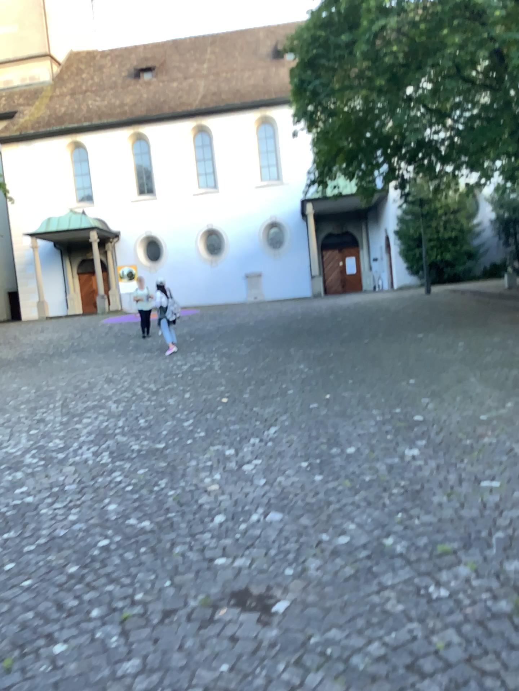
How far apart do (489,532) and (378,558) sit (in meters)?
0.65

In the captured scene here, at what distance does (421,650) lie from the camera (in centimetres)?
214

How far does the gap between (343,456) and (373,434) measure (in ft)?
1.82

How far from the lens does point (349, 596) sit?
259 centimetres

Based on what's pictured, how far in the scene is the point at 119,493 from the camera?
4199mm

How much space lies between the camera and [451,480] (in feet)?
12.4

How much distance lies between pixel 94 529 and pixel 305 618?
172cm

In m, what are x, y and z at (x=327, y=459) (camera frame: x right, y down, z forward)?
(0.54, 0.95, 4.48)

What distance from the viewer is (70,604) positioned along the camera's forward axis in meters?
2.75

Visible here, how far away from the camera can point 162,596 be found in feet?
9.02

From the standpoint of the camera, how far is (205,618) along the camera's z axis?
253 centimetres

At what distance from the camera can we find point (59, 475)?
15.4 ft

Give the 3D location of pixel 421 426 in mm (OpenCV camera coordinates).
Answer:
(1428, 775, 4992)

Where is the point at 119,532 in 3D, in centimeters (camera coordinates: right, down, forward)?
(-87, 121, 356)

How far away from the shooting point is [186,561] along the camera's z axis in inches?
122
